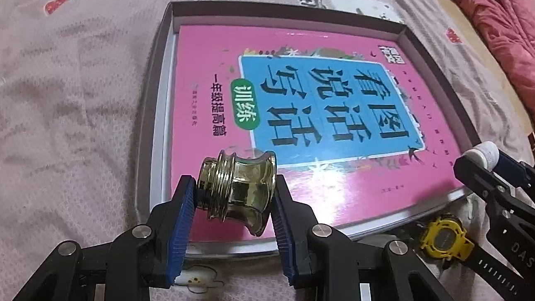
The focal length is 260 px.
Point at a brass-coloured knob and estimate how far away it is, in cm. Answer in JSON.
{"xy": [239, 191], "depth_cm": 10.5}
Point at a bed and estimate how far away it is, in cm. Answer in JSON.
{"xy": [31, 81], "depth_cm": 17.9}
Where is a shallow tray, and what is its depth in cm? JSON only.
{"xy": [156, 97], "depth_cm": 18.2}
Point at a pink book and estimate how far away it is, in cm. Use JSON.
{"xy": [305, 122], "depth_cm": 19.8}
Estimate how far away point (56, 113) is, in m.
0.179
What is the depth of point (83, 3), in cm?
25.6
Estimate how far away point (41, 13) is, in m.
0.247
